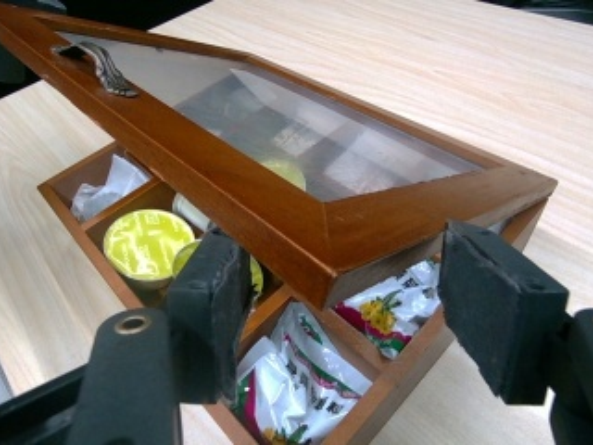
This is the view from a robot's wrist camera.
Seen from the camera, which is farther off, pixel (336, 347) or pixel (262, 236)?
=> Pixel (336, 347).
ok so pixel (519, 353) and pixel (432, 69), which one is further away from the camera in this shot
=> Pixel (432, 69).
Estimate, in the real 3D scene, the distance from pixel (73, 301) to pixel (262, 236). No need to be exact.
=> Approx. 25 centimetres.
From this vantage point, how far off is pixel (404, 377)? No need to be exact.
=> Approx. 17 centimetres.
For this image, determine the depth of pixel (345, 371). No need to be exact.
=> Approx. 19 centimetres.
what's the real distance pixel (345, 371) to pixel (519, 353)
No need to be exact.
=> Approx. 13 centimetres.
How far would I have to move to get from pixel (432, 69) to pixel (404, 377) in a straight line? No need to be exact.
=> Approx. 34 centimetres.
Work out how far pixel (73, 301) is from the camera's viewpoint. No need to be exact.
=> Approx. 28 centimetres.
